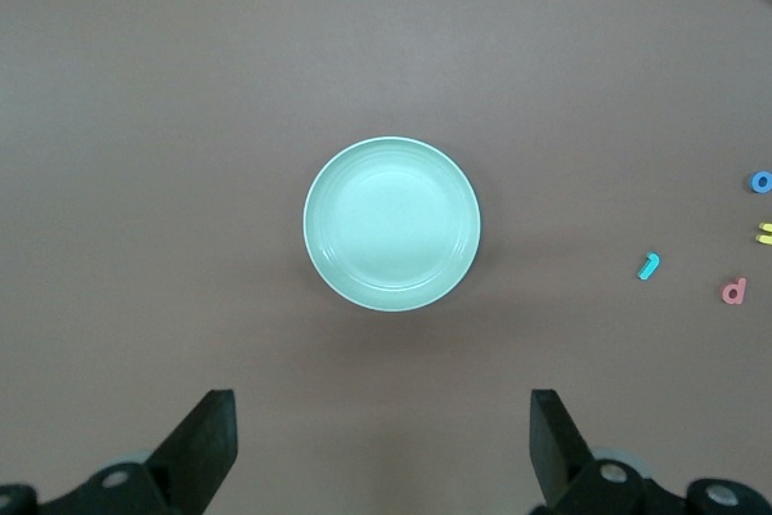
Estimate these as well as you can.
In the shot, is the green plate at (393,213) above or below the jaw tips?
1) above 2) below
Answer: 1) above
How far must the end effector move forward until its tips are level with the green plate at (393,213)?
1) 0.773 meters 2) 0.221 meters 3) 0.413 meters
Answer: 3) 0.413 meters
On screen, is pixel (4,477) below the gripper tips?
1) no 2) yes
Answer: 2) yes
